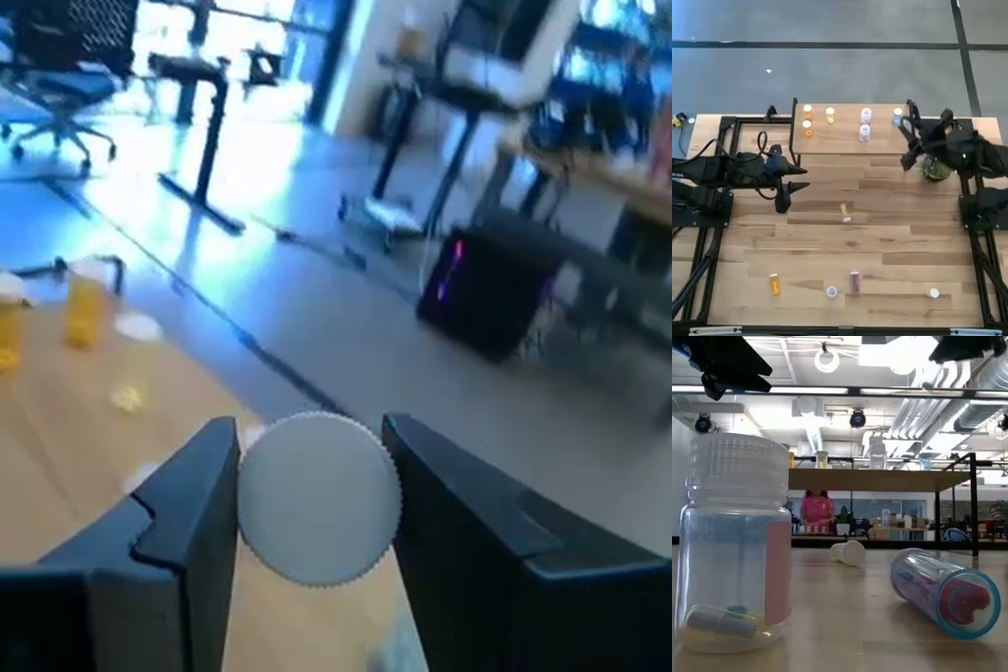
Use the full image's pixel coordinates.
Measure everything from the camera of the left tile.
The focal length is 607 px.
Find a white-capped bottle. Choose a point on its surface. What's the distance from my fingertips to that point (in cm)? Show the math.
Where the fingertips would meet: pixel (317, 440), depth ≈ 10.9 cm
White-capped bottle: pixel (316, 495), depth ≈ 8.9 cm
Forward = object depth - fingertip depth = 8.9 - 10.9 = -2.0 cm
Right of the fingertips ≈ -0.2 cm
Down from the fingertips ≈ 0.5 cm
Straight-line distance = √(forward² + right² + down²) = √((-2.0)² + (-0.2)² + 0.5²) = 2.1 cm
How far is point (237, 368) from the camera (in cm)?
221.7
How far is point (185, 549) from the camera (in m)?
0.06
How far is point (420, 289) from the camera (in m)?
3.22
